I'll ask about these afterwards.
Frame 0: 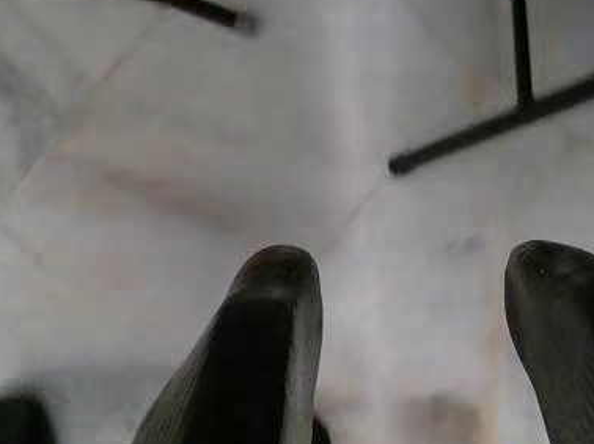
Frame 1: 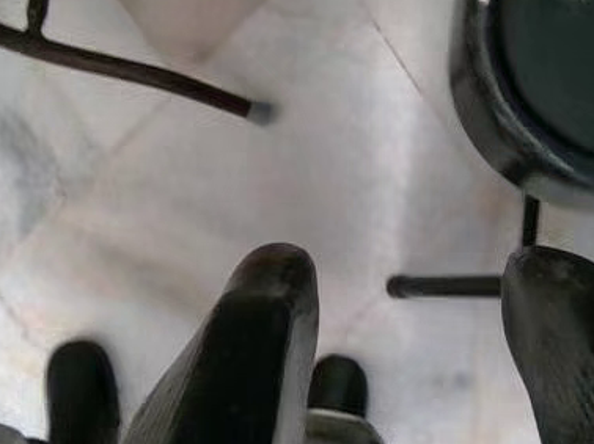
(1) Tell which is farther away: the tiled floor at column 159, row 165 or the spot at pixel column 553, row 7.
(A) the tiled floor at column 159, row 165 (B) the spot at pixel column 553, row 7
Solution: A
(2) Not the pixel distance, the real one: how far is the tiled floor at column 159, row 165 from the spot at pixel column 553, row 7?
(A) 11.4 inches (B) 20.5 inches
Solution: B
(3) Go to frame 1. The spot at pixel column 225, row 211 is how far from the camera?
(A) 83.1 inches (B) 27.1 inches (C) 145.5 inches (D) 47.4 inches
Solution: B
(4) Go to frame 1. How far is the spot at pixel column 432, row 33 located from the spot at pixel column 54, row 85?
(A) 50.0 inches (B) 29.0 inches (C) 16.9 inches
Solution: C
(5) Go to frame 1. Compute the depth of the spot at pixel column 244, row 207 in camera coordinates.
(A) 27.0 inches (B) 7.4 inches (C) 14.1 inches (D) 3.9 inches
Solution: A
